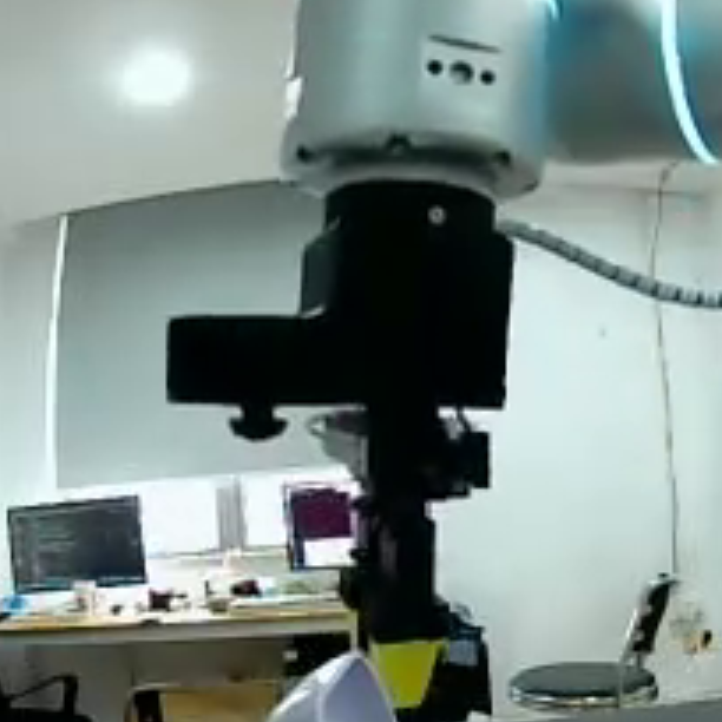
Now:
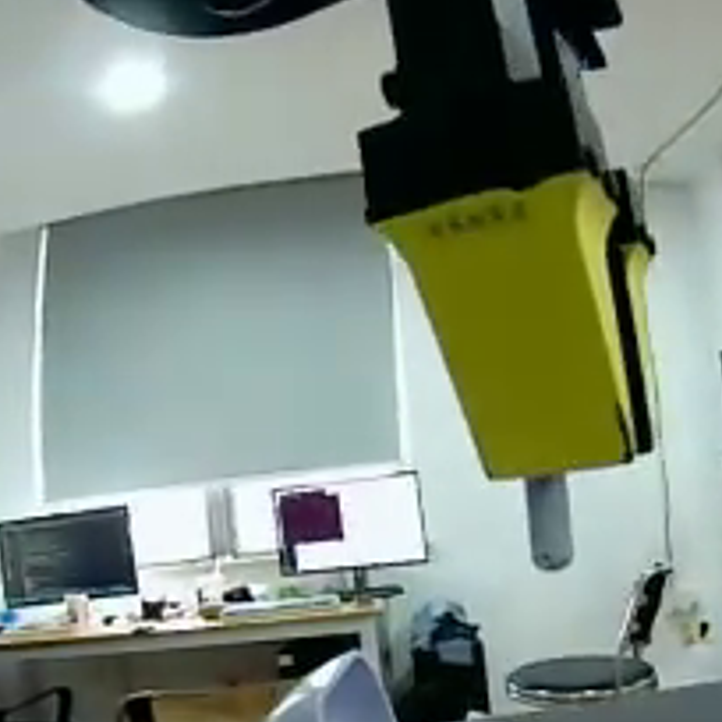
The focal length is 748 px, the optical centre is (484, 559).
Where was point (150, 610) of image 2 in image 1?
[158, 601]
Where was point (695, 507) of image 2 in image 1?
[702, 518]
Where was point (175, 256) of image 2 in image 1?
[193, 249]
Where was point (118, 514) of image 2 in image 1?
[129, 504]
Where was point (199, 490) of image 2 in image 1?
[211, 482]
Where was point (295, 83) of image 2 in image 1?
hidden
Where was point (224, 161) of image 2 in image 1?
[246, 156]
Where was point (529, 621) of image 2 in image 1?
[533, 625]
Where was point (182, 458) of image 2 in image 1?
[194, 450]
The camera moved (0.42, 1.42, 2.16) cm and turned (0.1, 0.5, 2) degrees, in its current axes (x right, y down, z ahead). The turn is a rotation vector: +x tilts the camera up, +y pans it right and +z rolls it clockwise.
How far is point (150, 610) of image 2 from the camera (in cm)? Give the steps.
In image 1: (158, 601)
Lens distortion: too large to triangulate
Depth by eye ~ 245.2 cm
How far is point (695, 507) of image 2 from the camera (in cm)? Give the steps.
In image 1: (702, 518)
Lens distortion: small
Without the rotation = (702, 518) rotated by (-0.1, -0.5, -2) degrees = (693, 512)
Shift in y = 512 - 507 = 5 px, too small to triangulate
Depth by eye ~ 294.9 cm
